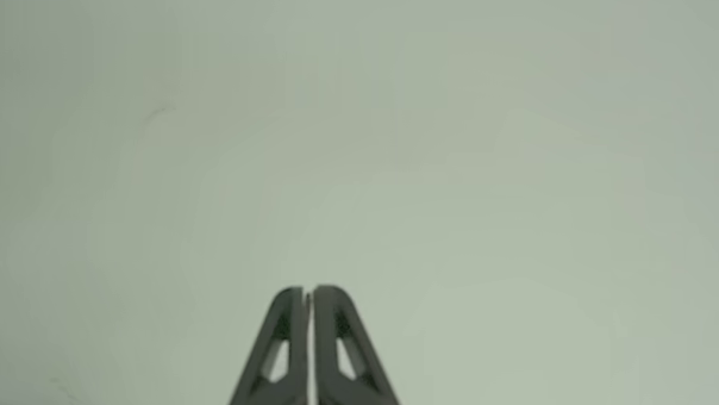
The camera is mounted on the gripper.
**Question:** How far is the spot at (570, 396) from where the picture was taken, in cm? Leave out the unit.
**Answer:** 75.9

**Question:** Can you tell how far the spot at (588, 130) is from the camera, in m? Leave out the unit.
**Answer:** 0.606

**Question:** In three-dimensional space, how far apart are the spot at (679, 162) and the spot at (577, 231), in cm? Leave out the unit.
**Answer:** 11.7

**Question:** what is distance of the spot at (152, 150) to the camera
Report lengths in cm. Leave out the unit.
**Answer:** 57.2

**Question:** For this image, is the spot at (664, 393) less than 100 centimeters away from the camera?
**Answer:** yep

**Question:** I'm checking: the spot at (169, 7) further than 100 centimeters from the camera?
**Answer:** nope

